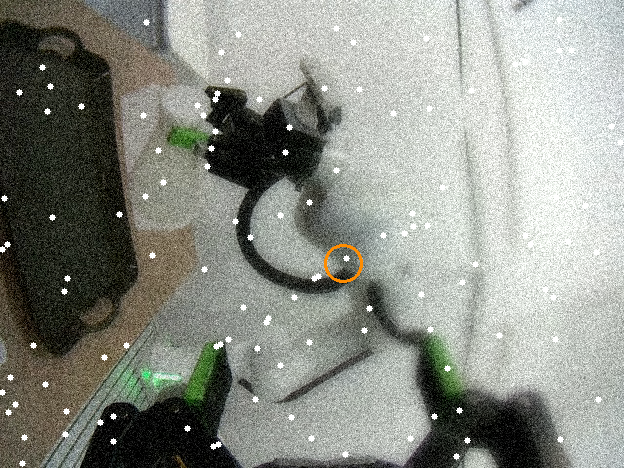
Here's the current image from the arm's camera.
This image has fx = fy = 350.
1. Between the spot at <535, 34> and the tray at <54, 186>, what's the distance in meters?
1.957 meters
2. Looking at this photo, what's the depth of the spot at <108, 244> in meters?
0.514 meters
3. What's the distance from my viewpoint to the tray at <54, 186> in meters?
0.372 meters
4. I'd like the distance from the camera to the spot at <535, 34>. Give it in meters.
1.288 meters
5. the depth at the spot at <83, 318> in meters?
0.406 meters
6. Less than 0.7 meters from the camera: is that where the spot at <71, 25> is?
Yes
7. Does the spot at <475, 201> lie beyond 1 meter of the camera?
Yes
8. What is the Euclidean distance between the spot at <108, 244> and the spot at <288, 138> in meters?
0.357 meters
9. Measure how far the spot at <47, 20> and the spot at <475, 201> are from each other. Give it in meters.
1.581 meters
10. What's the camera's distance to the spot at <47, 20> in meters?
0.318 meters
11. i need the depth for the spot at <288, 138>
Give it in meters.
0.374 meters
